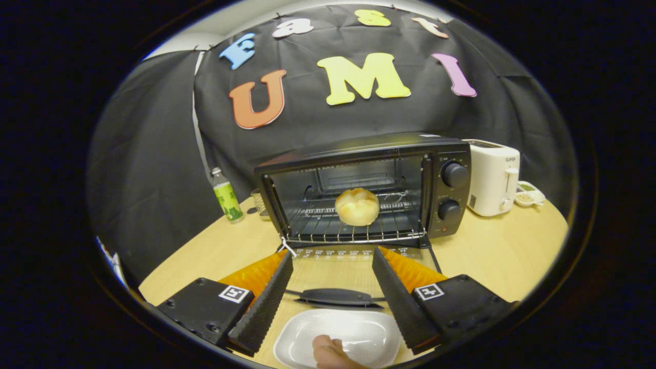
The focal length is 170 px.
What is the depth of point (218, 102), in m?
0.592
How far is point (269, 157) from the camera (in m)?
0.657
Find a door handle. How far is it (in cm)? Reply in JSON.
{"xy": [335, 296], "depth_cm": 15.2}
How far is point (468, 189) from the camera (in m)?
0.178
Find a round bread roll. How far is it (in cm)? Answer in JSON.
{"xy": [357, 206], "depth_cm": 22.3}
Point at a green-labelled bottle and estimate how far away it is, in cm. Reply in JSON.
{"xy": [227, 196], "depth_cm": 43.5}
